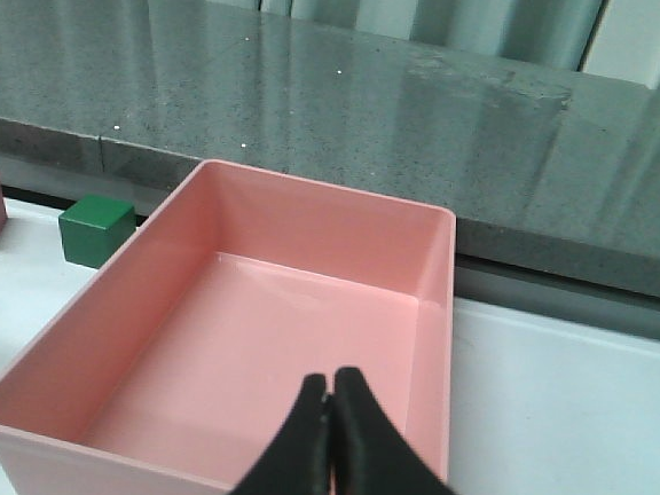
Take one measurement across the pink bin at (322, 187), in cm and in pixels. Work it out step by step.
True size ≈ 25.2 cm
Edge pixels: (25, 349), (451, 362)
Size in the image = sqrt((451 - 25)^2 + (362 - 349)^2) = 426 px
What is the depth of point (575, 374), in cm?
51.5
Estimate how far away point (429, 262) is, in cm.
53.7
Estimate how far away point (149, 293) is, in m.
0.449
